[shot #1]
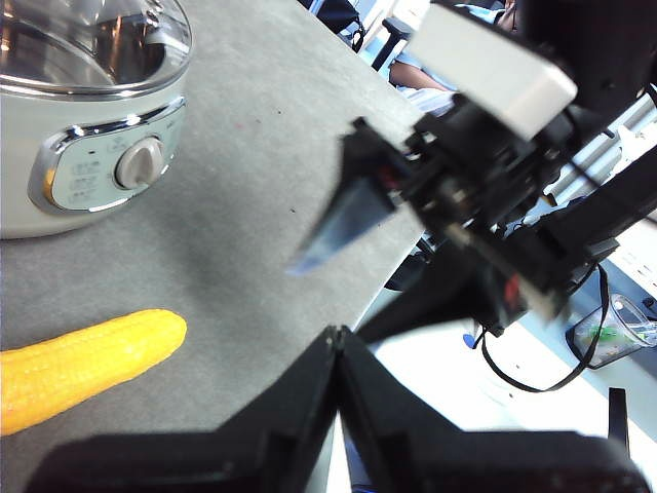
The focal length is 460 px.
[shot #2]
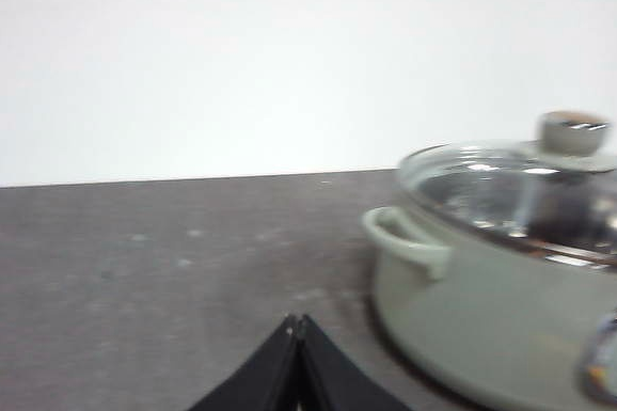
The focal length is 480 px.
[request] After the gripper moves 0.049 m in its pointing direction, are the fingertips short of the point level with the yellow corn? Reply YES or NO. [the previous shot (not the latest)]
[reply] YES.
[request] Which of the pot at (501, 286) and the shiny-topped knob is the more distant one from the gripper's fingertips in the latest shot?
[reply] The shiny-topped knob.
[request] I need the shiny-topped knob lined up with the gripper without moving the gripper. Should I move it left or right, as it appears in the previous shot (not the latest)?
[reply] Right.
